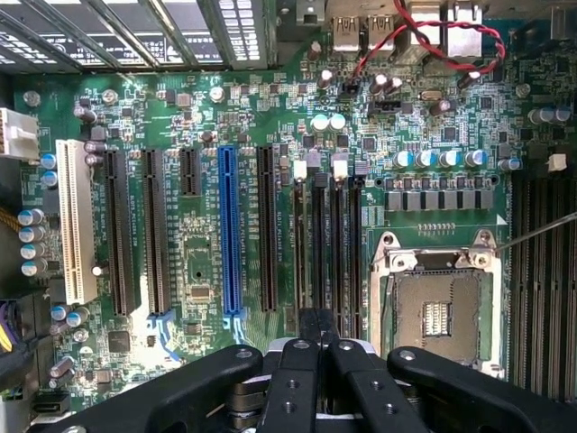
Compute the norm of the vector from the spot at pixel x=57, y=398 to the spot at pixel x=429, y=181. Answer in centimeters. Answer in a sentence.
Measured point to point, the spot at pixel x=57, y=398 and the spot at pixel x=429, y=181 are 24.4 centimetres apart.
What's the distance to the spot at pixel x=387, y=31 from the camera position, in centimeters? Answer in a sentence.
The estimated depth of the spot at pixel x=387, y=31 from the camera is 18.0 centimetres.
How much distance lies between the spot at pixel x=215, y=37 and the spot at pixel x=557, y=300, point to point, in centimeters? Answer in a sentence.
The distance from the spot at pixel x=215, y=37 to the spot at pixel x=557, y=300 is 23.4 centimetres.
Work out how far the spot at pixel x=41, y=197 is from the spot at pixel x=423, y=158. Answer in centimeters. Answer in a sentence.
The estimated distance from the spot at pixel x=423, y=158 to the spot at pixel x=41, y=197 is 21.1 centimetres.
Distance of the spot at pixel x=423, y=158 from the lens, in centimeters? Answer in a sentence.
The distance between the lens and the spot at pixel x=423, y=158 is 19.2 centimetres.
